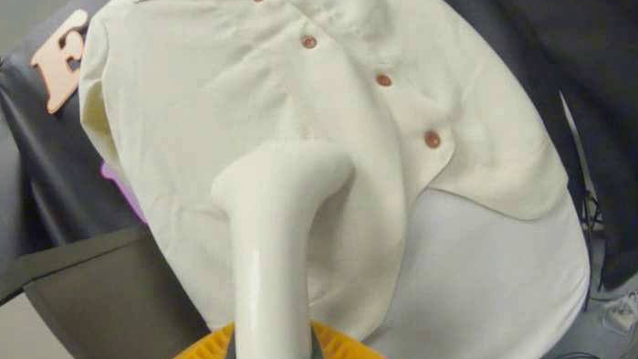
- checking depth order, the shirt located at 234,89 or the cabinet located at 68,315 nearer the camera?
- The cabinet
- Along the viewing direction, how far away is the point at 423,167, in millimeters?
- Approximately 244 mm
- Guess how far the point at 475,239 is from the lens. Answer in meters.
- Approximately 0.230 m
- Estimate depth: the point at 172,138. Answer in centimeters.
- Approximately 24.1 cm
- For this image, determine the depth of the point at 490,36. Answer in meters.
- Approximately 0.596 m
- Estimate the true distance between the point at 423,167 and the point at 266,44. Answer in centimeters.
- Approximately 19.4 cm
